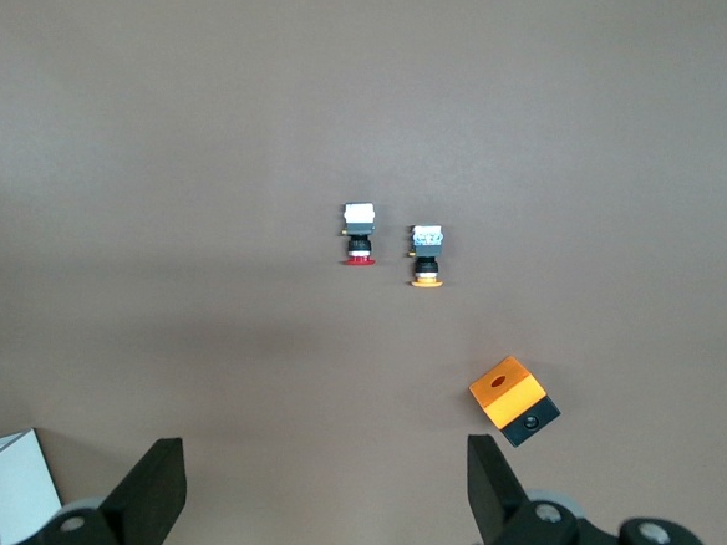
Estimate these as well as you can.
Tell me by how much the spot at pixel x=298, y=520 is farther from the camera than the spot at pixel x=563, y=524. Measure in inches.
approx. 22.5 in
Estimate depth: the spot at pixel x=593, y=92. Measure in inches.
approx. 23.5 in
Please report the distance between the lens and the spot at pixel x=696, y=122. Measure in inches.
approx. 23.8 in
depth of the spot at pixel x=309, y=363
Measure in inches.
approx. 25.1 in
